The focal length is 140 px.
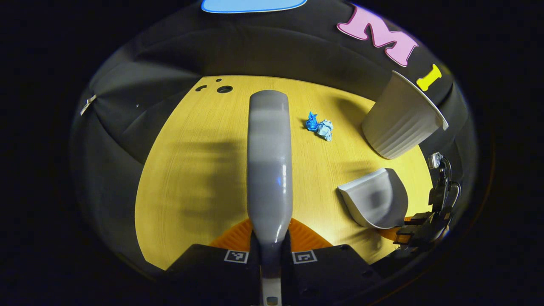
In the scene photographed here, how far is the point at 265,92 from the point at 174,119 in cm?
33.9

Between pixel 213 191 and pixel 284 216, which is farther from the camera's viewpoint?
pixel 213 191

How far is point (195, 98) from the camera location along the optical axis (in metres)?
0.369

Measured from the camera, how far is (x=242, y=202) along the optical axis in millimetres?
228

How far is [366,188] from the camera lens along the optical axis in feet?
0.860

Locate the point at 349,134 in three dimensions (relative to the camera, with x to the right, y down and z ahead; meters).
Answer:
(0.237, -0.072, 0.361)

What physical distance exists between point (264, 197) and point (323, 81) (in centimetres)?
59.1

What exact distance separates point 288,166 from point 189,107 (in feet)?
1.303

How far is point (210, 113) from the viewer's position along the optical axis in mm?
336

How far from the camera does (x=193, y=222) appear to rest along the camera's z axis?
190 mm

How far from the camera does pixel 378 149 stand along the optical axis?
32.4cm

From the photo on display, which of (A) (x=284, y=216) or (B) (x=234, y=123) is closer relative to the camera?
(A) (x=284, y=216)

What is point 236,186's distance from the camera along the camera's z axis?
0.243 m

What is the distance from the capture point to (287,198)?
0.344 ft

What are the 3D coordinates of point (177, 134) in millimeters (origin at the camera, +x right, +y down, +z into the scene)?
(-242, -59, 286)

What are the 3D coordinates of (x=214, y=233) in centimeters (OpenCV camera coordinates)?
(-10.0, 15.6, 18.7)

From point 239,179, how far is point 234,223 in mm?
95

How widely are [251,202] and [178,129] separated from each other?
1.067ft

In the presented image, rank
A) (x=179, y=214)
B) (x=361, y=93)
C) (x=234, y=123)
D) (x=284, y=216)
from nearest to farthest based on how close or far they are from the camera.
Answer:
(x=284, y=216), (x=179, y=214), (x=234, y=123), (x=361, y=93)

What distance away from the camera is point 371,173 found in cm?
29.3

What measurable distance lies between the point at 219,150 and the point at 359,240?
0.392 metres

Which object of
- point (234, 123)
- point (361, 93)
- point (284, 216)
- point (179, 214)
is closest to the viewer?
point (284, 216)
